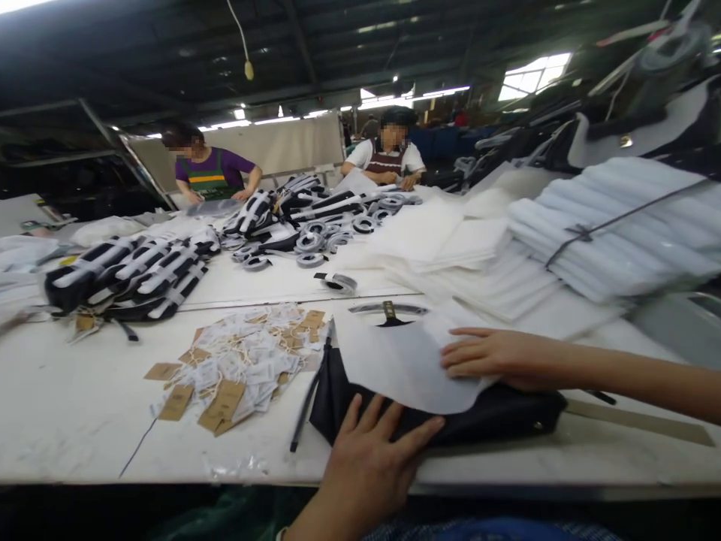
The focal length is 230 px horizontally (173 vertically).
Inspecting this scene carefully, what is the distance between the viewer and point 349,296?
0.603 meters

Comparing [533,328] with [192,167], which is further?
[192,167]

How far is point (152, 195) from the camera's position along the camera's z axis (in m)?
2.296

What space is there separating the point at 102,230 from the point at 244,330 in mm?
1242

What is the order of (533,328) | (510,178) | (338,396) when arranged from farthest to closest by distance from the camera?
(510,178), (533,328), (338,396)

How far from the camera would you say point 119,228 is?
1.049m

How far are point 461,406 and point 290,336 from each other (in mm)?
325

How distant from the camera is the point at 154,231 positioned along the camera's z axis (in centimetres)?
112.0

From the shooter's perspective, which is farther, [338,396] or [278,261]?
[278,261]

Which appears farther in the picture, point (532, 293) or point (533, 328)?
point (532, 293)

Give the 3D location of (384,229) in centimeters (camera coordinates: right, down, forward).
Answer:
(6.5, -15.9, 71.4)

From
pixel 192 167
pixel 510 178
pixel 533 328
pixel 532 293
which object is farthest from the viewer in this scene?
pixel 192 167

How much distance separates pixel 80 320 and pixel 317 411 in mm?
721

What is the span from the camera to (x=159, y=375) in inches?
16.22

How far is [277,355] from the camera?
1.391 feet

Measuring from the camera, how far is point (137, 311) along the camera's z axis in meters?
0.502

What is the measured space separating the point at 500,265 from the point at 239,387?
2.065 feet

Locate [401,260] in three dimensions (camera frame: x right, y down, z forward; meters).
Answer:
(0.098, -0.033, 0.610)

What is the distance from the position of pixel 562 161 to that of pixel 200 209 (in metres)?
1.755

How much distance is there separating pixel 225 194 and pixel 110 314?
4.197 ft

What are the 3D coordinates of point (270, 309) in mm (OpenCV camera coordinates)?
(-233, 134, 567)

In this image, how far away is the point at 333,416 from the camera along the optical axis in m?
0.320

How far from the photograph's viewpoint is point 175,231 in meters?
1.084
